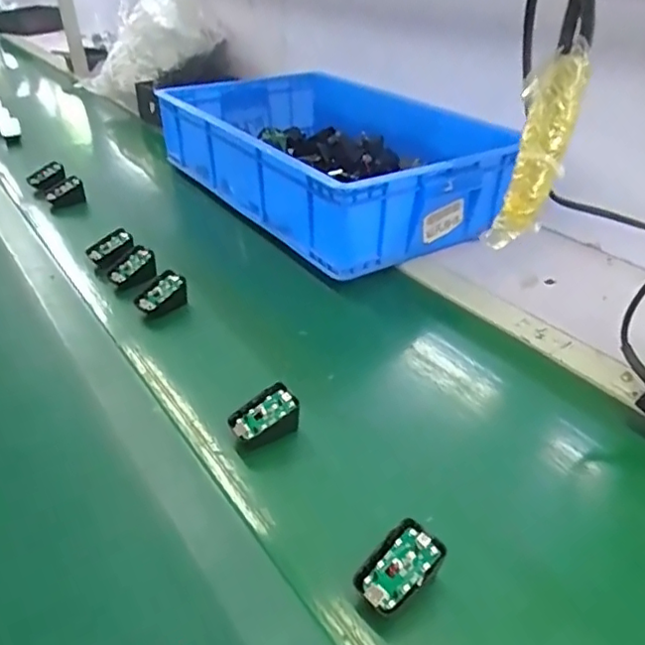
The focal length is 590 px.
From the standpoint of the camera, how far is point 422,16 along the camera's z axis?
4.735ft

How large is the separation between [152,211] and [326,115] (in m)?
0.472

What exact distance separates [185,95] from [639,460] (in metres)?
1.092

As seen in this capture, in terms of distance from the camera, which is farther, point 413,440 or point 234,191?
point 234,191

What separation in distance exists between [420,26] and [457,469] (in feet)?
3.974

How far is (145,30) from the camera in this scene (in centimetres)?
162.4

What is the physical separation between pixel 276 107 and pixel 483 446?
3.176 ft

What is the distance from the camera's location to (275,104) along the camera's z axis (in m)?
1.342

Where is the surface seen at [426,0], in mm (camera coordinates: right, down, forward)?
(250, -777, 1421)

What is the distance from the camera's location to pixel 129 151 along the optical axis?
1638 millimetres

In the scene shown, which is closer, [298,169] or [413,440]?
[413,440]

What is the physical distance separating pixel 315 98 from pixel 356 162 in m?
0.352

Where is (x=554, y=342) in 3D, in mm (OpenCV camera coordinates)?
(284, 25, 722)

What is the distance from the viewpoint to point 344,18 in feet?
4.620

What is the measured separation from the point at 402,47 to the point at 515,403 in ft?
3.753

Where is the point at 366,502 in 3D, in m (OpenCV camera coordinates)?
(0.050, 0.203, 0.664)

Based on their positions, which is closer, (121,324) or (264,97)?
(121,324)

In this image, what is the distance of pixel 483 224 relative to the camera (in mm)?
942

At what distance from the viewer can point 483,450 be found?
0.657 meters

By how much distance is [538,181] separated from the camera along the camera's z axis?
8.38 inches

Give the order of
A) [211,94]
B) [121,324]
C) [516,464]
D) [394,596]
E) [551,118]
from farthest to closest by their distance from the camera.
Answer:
[211,94]
[121,324]
[516,464]
[394,596]
[551,118]

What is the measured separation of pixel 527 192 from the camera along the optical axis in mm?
215

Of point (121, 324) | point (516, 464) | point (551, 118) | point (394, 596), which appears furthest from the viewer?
point (121, 324)
